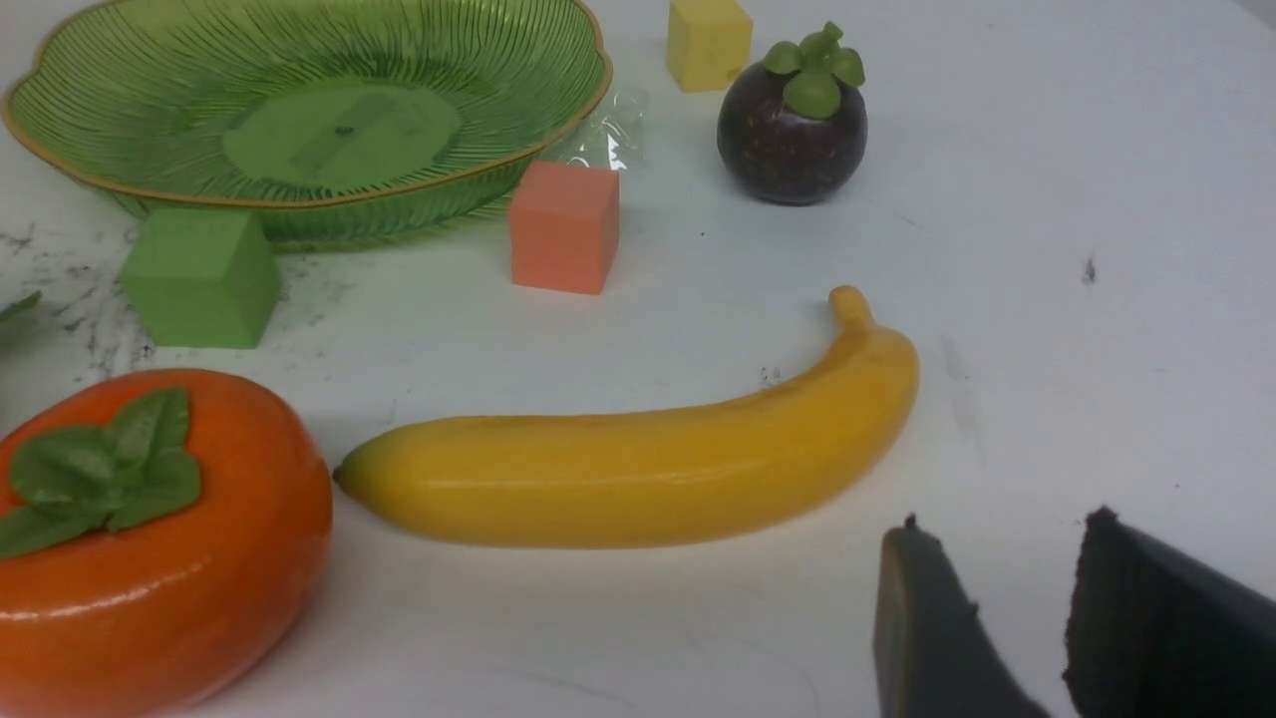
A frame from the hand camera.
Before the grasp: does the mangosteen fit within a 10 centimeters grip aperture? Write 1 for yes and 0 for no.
1

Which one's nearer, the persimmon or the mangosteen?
the persimmon

